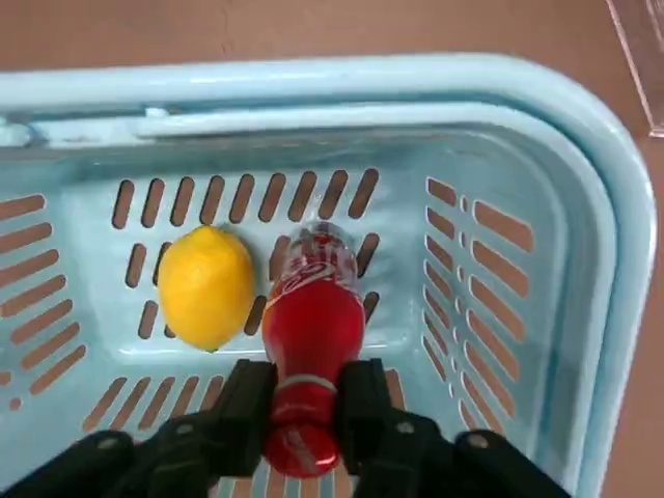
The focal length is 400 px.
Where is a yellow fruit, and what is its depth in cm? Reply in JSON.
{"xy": [205, 287], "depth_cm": 25.3}
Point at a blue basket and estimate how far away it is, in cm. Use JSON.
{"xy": [312, 78], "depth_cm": 9.9}
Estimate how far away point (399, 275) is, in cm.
30.6
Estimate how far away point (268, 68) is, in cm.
10.0
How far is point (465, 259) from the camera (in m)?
0.212
